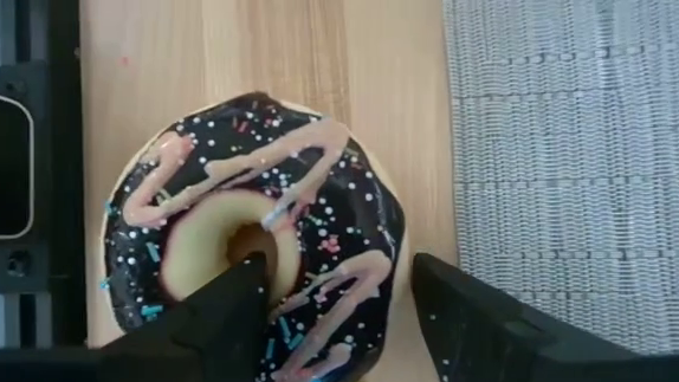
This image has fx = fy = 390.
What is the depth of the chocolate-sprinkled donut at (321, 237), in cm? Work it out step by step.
Physical span: about 8.2 cm
Opposite edges: (140, 153), (383, 345)
Span in the image = sqrt((383 - 140)^2 + (345 - 153)^2) = 310 px
Distance = focal length * physical span / span in the image = 390 * 8.2 / 310 = 10.3 cm
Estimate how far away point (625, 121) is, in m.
0.104
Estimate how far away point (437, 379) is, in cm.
10.9
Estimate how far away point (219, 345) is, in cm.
6.9
